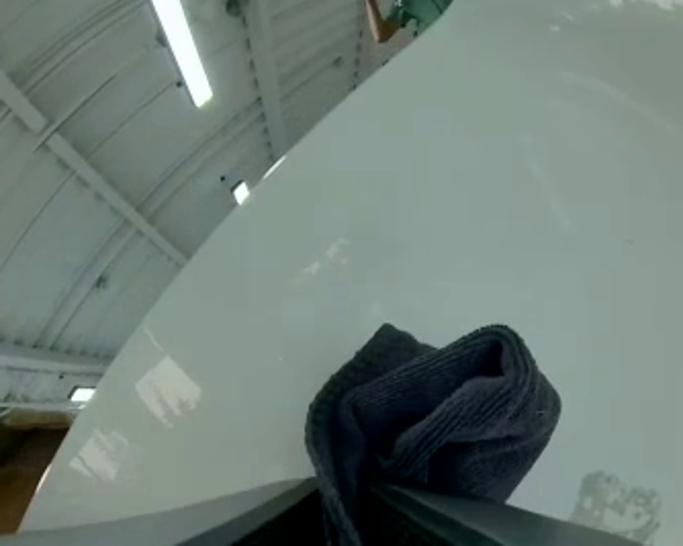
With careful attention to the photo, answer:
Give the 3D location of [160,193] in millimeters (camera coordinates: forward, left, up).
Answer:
(3147, 1969, 926)

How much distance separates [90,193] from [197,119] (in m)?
1.30

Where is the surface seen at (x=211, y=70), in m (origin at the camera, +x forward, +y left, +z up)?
(2.731, 1.248, 2.023)

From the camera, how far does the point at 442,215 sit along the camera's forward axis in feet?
0.56

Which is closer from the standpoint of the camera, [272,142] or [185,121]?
[185,121]

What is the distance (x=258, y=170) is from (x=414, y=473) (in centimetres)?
486.6

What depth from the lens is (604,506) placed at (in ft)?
0.29

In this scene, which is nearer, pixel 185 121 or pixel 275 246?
pixel 275 246

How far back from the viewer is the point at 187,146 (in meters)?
3.08

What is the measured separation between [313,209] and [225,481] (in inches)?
5.59

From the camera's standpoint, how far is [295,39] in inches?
132.85

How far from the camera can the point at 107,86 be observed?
1922 mm

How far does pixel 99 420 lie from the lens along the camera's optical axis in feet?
0.38

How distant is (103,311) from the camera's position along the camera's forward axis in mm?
3137

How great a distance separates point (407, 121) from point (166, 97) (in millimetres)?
3174

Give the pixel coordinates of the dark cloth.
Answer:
(440, 405)

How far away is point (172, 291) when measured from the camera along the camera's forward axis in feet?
0.48
